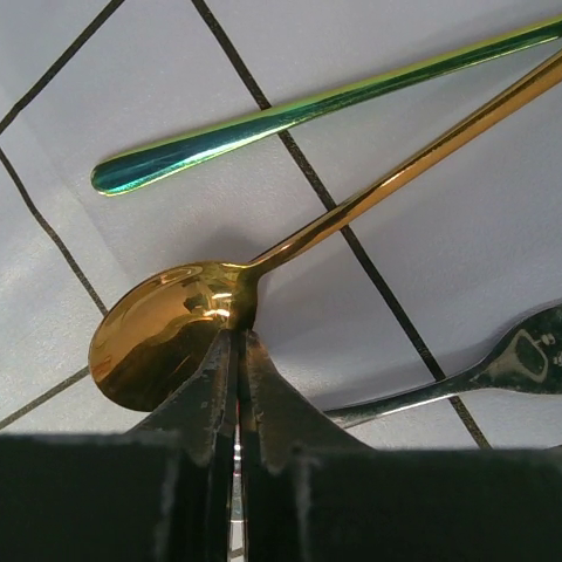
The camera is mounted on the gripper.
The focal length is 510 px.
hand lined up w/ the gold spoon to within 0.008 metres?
no
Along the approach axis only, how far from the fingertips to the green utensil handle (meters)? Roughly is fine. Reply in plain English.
About 0.04 metres.
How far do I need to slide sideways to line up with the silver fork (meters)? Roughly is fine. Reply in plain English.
About 0.07 metres right, I think.
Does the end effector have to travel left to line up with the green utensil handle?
yes
